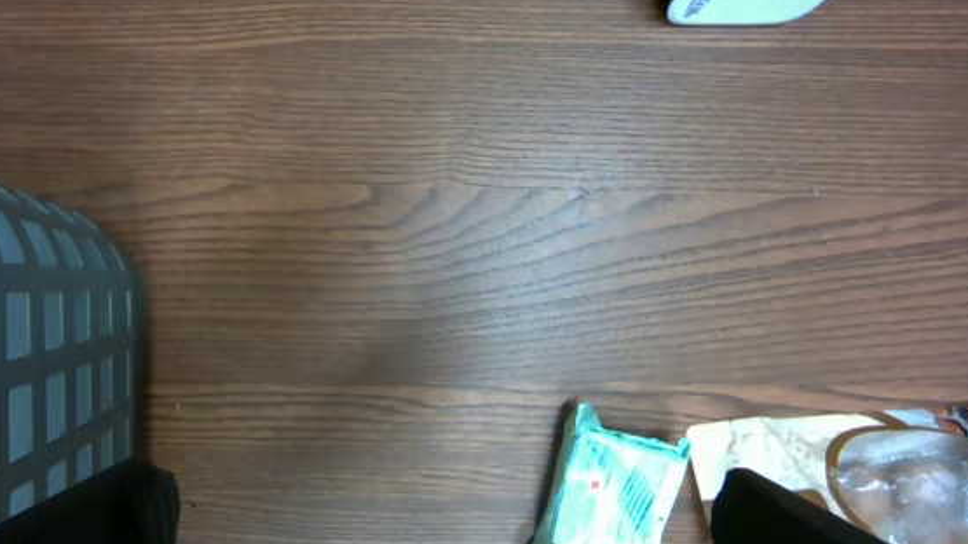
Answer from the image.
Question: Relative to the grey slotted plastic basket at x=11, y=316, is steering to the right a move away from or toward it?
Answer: away from

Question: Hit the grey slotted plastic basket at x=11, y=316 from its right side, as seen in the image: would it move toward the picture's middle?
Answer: no

